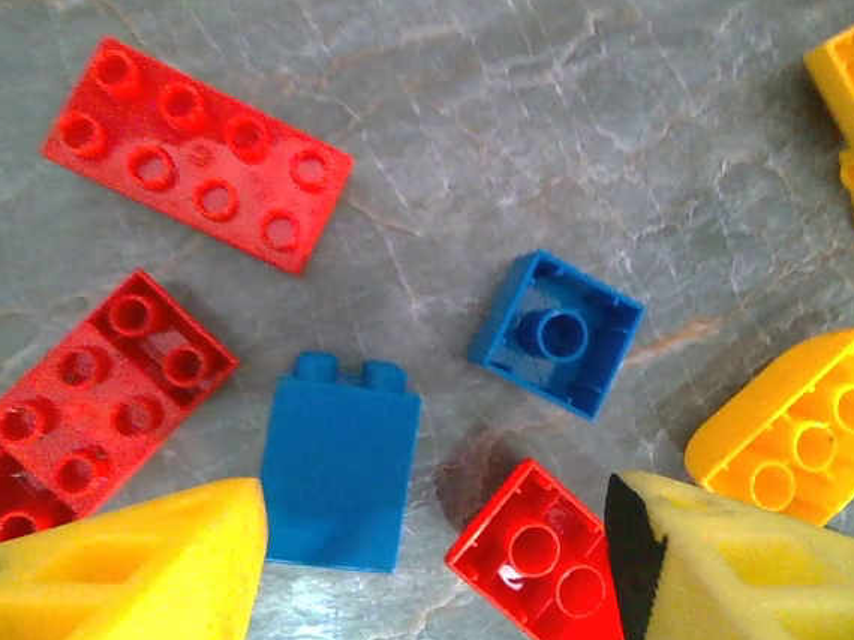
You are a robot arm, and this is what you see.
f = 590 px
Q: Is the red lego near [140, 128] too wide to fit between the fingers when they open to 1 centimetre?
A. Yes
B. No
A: A. Yes
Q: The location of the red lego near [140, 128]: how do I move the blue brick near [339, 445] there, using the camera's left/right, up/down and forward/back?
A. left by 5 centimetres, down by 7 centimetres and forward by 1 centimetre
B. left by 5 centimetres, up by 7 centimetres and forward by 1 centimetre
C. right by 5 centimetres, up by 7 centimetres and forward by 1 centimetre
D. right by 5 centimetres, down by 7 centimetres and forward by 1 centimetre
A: B. left by 5 centimetres, up by 7 centimetres and forward by 1 centimetre
